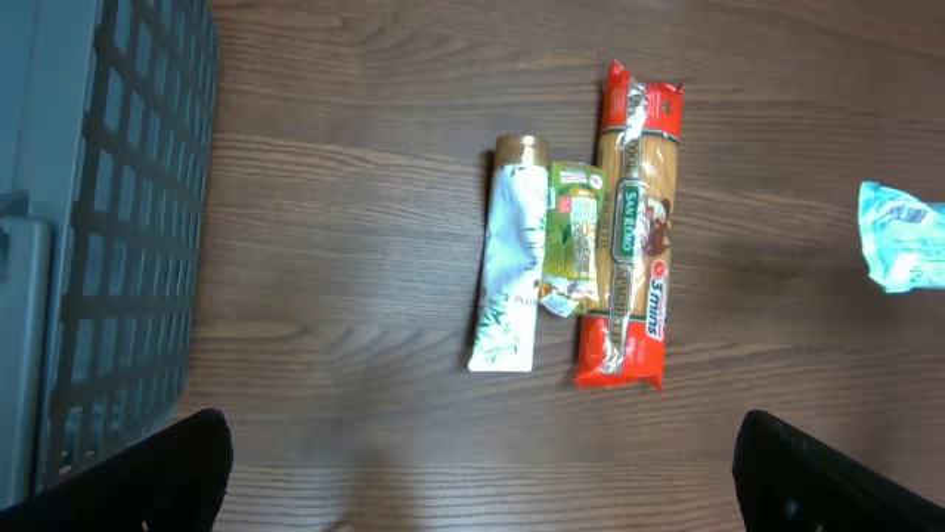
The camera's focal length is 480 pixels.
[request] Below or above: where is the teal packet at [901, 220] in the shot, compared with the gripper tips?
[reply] above
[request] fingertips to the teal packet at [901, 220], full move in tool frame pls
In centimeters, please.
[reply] right 30 centimeters; down 5 centimeters; forward 24 centimeters
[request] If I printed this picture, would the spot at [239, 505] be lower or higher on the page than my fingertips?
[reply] lower
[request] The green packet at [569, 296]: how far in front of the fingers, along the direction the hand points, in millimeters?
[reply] about 302 millimeters
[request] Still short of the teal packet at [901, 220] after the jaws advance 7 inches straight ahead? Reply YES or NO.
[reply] YES
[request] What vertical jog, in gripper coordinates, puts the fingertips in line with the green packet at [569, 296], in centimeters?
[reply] down 14 centimeters
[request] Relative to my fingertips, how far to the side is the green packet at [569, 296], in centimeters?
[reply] right 8 centimeters
